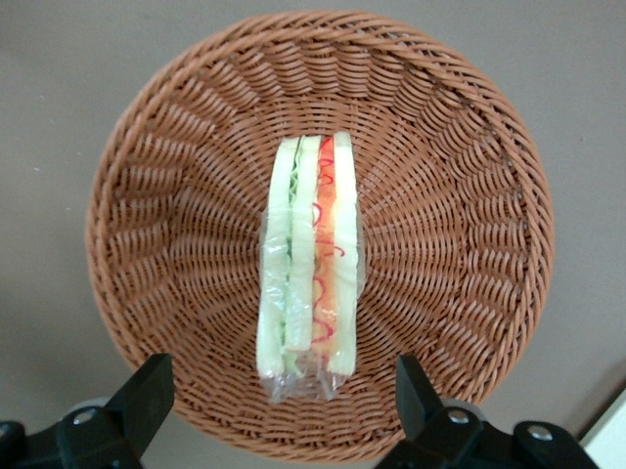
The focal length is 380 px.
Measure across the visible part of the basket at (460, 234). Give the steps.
Real size ~ 29.0 cm
Opposite edges: (115, 342), (522, 124)
Apparent size = sqrt((522 - 115)**2 + (342 - 124)**2) = 462 px
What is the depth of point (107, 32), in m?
0.265
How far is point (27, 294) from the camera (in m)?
0.305
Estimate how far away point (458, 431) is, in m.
0.098
